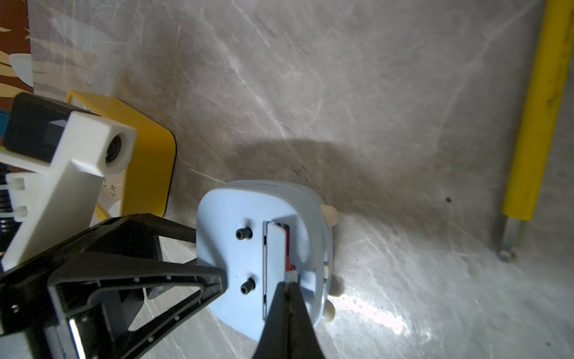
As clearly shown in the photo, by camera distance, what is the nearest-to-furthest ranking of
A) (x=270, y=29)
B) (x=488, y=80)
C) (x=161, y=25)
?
(x=488, y=80), (x=270, y=29), (x=161, y=25)

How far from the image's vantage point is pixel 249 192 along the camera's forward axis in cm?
11.9

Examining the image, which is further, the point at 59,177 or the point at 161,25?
the point at 161,25

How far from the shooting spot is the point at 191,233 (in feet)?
0.56

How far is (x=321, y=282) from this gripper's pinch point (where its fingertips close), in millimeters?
24

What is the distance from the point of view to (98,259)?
10.9cm

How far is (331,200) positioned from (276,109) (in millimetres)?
73

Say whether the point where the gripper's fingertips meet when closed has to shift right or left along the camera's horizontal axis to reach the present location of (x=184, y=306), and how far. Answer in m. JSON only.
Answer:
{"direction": "left", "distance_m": 0.063}

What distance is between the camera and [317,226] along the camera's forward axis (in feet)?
0.37

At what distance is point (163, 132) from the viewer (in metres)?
0.20

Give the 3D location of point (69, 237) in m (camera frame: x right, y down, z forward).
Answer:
(-0.140, 0.036, 0.130)

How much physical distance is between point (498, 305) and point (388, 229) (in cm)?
5.7

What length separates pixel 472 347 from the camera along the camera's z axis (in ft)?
0.35

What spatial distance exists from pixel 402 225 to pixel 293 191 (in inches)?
2.57

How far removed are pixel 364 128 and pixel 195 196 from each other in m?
0.16

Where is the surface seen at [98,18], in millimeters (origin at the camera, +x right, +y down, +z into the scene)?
(-246, -195, 263)

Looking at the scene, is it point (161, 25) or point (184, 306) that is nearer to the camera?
point (184, 306)

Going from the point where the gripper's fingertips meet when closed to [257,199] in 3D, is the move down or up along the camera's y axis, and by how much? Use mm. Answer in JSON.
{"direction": "up", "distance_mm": 39}

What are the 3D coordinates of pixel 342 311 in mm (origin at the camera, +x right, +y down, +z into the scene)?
(39, 85, 138)

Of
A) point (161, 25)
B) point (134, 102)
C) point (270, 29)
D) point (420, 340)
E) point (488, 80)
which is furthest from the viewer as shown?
point (134, 102)

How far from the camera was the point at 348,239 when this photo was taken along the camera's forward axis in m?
0.13

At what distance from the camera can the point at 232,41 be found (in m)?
0.16

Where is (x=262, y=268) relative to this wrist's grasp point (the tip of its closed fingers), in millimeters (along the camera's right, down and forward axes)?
(-14, -2, 23)

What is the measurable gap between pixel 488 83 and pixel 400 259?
94mm

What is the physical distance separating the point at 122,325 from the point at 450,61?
0.22 meters

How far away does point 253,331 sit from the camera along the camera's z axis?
0.12 meters

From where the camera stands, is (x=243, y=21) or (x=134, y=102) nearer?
(x=243, y=21)
